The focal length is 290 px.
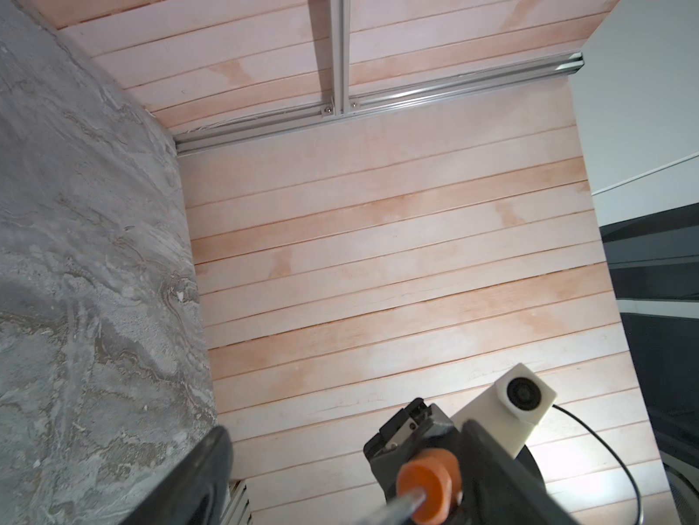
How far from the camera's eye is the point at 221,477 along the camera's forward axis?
3.31 inches

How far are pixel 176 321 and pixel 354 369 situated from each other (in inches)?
15.00

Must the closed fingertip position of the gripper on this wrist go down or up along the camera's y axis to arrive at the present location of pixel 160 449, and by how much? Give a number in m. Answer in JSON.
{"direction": "down", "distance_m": 0.194}

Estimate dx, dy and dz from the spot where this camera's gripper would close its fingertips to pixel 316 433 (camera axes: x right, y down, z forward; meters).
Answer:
(-0.072, 0.312, 0.567)

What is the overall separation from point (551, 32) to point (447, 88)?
0.218 meters

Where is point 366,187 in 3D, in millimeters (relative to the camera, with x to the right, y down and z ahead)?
(39, -164, 704)

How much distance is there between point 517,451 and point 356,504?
0.594 metres

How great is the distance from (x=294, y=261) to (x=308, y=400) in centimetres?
30.1

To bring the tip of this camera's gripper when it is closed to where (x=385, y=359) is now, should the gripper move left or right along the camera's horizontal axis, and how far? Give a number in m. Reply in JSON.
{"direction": "right", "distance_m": 0.086}

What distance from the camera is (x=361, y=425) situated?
0.663m

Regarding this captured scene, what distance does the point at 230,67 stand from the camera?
1.763ft

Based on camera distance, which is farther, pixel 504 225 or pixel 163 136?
pixel 504 225

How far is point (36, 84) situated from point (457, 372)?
81.6 centimetres

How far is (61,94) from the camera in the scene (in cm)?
36.2

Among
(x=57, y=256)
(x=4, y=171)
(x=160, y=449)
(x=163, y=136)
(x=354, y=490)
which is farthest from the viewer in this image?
(x=354, y=490)

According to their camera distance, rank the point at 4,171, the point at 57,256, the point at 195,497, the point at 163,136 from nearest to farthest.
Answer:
the point at 195,497, the point at 4,171, the point at 57,256, the point at 163,136

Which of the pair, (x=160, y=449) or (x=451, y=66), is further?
(x=451, y=66)

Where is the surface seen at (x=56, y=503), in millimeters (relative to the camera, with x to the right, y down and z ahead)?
(-272, 209, 258)

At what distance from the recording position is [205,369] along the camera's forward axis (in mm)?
568

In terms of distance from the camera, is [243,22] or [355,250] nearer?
[243,22]

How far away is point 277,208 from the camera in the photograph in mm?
695

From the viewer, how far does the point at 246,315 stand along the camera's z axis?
2.213 feet

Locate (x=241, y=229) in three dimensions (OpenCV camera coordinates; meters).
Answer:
(-0.255, -0.072, 0.689)

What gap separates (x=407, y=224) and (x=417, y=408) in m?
0.515

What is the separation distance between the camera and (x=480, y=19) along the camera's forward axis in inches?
22.37

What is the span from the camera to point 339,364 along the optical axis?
26.50 inches

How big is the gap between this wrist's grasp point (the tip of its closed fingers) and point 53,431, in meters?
0.345
